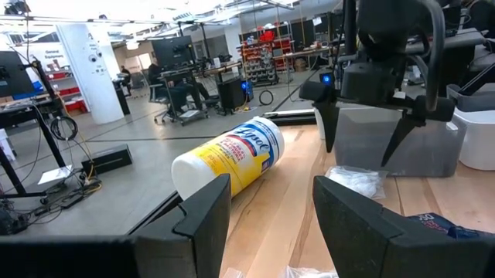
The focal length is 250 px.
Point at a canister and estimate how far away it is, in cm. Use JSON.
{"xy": [232, 158], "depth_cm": 42.7}
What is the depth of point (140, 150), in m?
3.477
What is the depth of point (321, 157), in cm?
54.9
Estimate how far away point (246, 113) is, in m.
4.079
